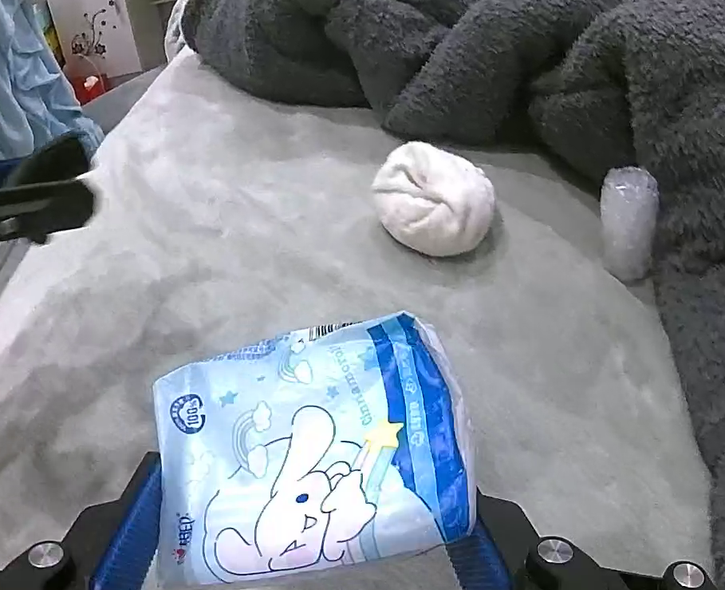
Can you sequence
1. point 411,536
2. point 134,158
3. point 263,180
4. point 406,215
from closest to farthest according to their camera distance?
point 411,536 → point 406,215 → point 263,180 → point 134,158

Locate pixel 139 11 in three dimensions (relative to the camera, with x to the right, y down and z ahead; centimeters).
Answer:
(-74.9, -103.1, 140.0)

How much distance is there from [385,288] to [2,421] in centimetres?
20.8

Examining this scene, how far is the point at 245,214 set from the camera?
11.51 inches

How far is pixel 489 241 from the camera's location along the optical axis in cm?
27.8

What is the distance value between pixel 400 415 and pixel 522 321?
158 mm

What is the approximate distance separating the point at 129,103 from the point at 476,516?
1.531 metres

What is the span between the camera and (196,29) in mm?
452

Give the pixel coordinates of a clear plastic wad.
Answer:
(630, 225)

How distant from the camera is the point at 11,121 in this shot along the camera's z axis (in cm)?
89.4

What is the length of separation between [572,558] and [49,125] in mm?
1433

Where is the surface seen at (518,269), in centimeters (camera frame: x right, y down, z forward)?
(8.7, -1.5, 26.3)

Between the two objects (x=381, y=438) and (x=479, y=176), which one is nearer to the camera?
(x=381, y=438)

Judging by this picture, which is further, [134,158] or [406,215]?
[134,158]

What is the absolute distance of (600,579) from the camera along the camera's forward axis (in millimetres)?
65

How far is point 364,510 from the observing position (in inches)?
3.45

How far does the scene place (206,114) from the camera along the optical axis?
15.86 inches

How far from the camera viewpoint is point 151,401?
0.655ft
